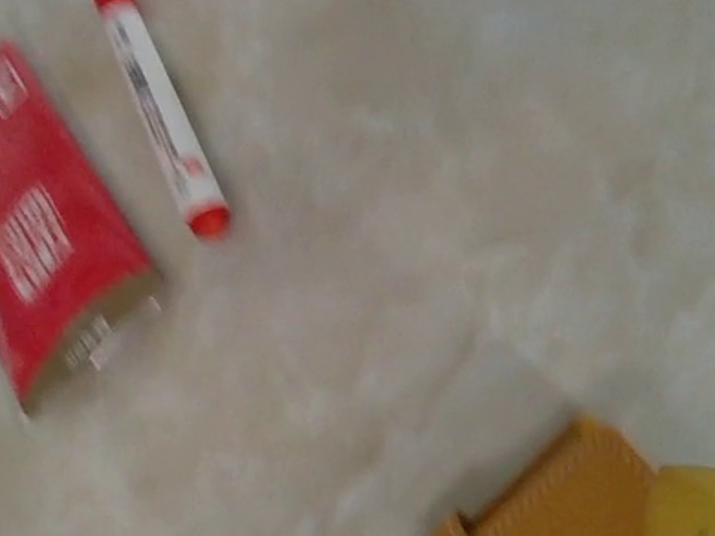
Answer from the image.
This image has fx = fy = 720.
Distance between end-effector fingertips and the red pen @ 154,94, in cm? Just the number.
20.4
